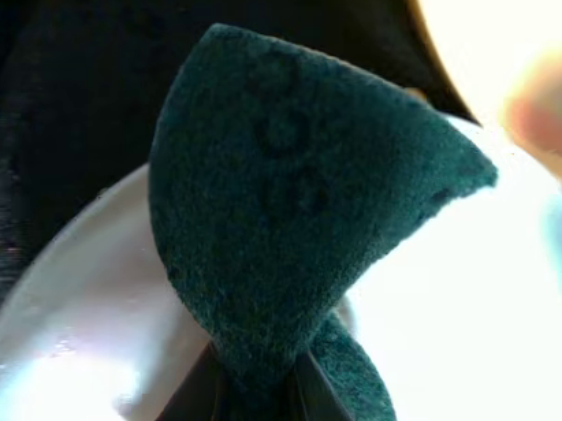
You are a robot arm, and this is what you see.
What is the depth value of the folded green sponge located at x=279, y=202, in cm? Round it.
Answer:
approximately 7 cm
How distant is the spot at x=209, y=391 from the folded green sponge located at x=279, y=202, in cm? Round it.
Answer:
approximately 3 cm
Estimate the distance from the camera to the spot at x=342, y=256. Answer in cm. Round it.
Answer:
approximately 8 cm
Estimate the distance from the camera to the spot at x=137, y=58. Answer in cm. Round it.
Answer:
approximately 11 cm
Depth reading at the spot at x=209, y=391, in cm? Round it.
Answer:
approximately 7 cm
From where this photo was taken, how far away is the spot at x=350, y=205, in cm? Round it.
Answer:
approximately 7 cm
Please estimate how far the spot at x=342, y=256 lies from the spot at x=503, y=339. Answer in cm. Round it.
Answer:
approximately 9 cm
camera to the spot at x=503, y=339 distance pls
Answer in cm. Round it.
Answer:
approximately 14 cm
